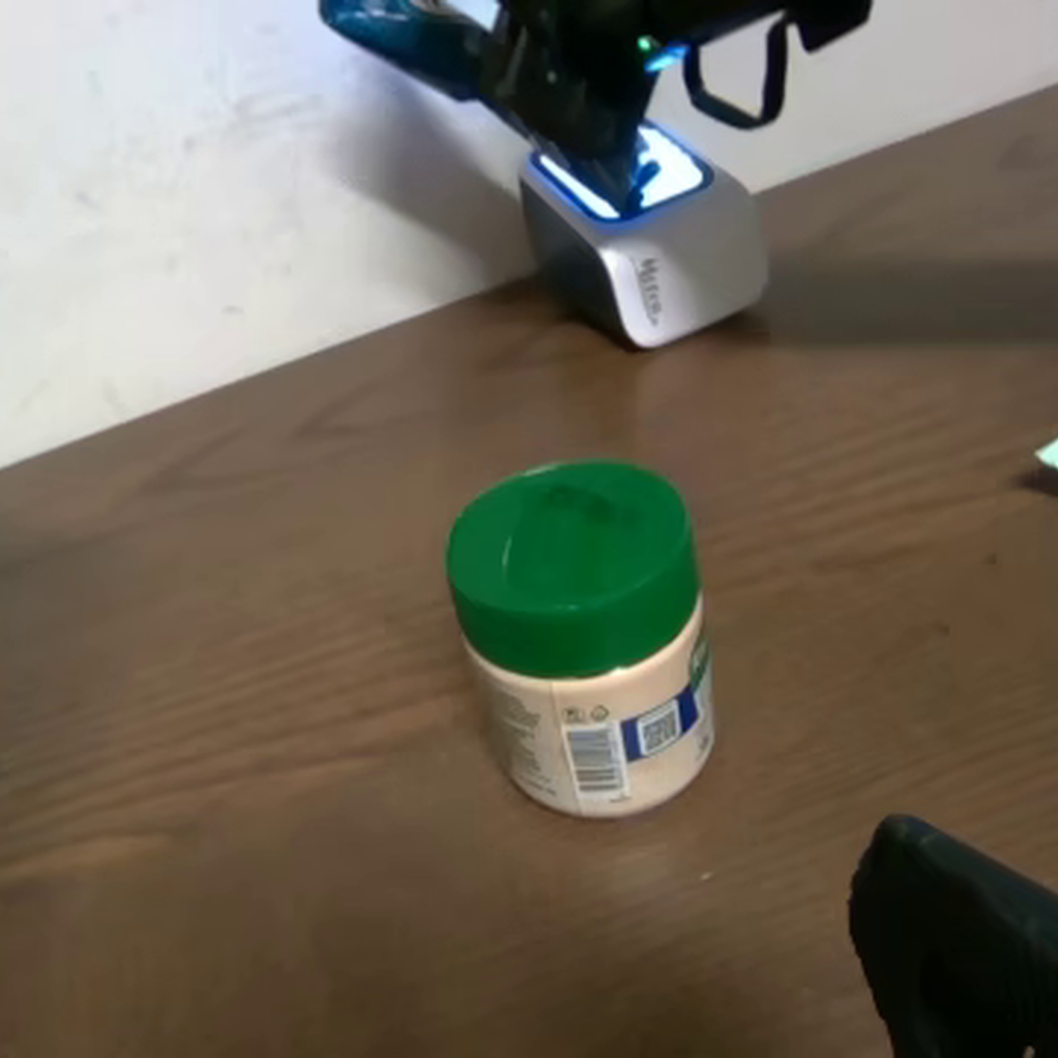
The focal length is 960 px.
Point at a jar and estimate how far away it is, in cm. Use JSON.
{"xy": [571, 562], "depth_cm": 24.6}
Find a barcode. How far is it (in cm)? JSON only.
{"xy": [598, 762], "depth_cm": 26.1}
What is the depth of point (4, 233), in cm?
53.4
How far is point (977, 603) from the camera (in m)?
0.31
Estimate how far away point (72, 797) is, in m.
0.35
